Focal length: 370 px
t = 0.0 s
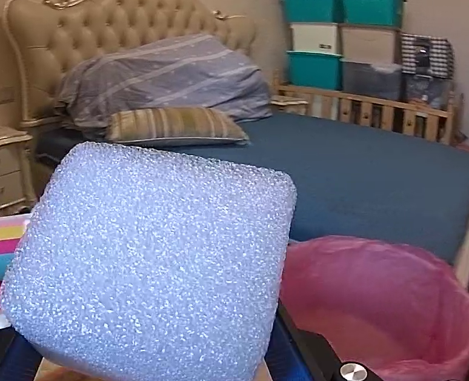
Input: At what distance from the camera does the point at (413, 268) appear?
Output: Approximately 41.3 cm
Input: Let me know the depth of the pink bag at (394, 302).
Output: Approximately 42.9 cm
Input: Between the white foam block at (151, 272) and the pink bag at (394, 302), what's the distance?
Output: Approximately 42.7 cm
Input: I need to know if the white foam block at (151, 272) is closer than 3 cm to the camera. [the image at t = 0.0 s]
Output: No
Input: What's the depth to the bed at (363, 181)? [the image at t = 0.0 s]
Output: Approximately 118.0 cm
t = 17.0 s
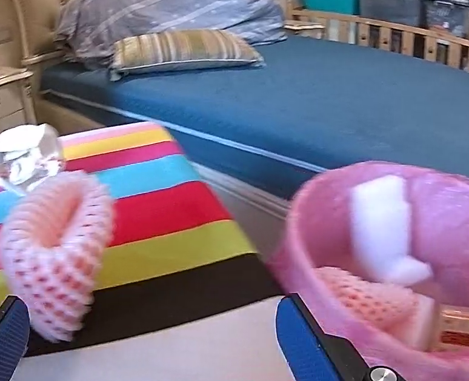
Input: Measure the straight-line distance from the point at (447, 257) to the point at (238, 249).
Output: Approximately 23.0 cm
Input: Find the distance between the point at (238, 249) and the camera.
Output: Approximately 26.5 cm
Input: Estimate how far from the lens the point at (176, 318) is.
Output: Approximately 20.8 cm
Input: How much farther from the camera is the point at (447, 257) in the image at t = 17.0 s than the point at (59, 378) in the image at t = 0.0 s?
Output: 19.3 cm
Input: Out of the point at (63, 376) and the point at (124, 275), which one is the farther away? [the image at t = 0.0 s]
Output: The point at (63, 376)
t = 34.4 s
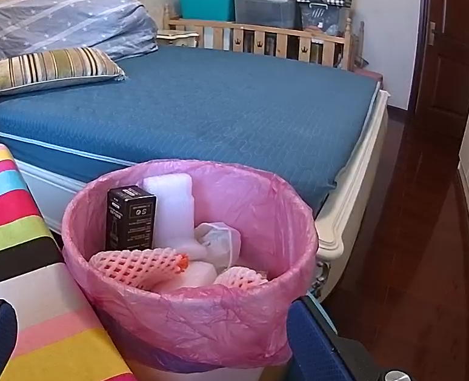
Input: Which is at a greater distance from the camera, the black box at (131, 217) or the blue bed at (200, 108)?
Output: The blue bed
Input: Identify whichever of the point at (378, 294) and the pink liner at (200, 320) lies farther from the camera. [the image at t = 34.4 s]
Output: The point at (378, 294)
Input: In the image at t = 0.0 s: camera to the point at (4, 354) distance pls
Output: Approximately 7.0 cm
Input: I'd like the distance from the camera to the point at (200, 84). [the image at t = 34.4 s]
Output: Approximately 142.0 cm
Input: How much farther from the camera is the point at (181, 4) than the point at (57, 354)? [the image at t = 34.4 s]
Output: Approximately 309.8 cm
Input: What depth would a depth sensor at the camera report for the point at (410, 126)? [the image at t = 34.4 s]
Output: Approximately 340.0 cm
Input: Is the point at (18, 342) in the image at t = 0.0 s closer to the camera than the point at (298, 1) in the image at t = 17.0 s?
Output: Yes
